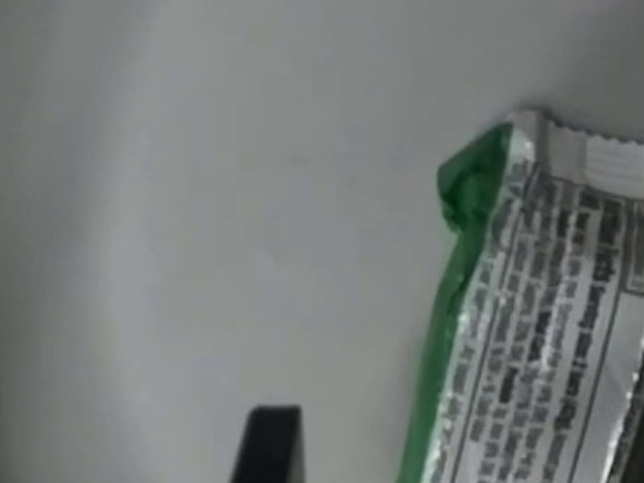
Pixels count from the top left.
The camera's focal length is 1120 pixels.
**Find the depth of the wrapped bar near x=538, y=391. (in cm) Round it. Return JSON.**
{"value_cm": 19}

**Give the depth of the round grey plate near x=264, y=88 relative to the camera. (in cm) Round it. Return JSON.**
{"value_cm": 20}

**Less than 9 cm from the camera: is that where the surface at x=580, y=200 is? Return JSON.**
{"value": false}

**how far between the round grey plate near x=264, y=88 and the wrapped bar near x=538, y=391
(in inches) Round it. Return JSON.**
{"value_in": 3}

